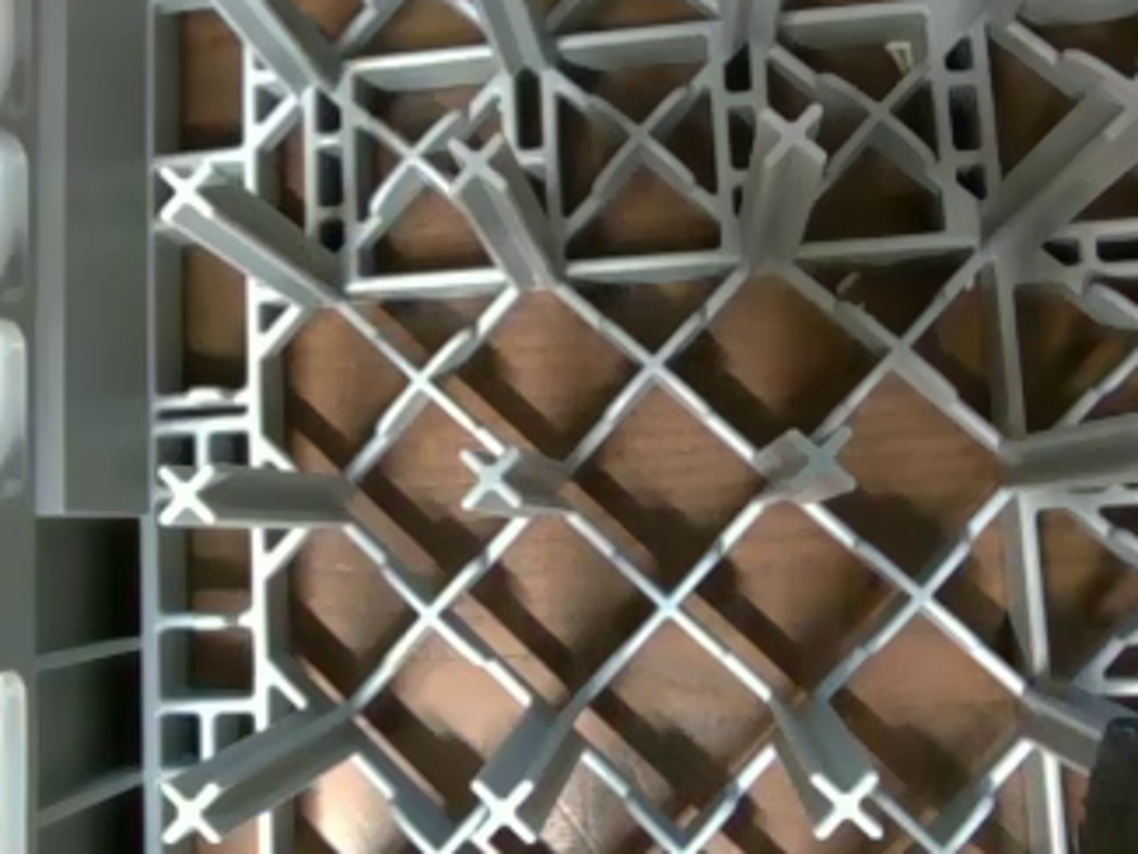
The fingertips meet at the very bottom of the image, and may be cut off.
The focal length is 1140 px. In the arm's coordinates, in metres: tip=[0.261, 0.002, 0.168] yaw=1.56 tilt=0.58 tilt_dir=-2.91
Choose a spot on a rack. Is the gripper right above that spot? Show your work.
Rack: pixel (803, 306)
Spot straight below the gripper: (622, 659)
Gap right in the image ≈ 0.043 m
Gap up in the image ≈ 0.082 m
Image right, in the arm's axes = (cos(yaw), sin(yaw)) = (cos(1.56), sin(1.56)) = (0.011, 1.000)
Image up, in the arm's axes = (-sin(yaw), cos(yaw)) = (-1.000, 0.011)
Move = gap right · image right + gap up · image up = 0.043 · (0.011, 1.000) + 0.082 · (-1.000, 0.011) = (-0.082, 0.044) m
Target = tip + move = (0.261, 0.002) + (-0.082, 0.044) = (0.179, 0.046) m
Distance to move = √((-0.082)² + 0.044²) = 0.093 m
Lined up (within 0.02 m)? 0.093 ≥ 0.02, so no
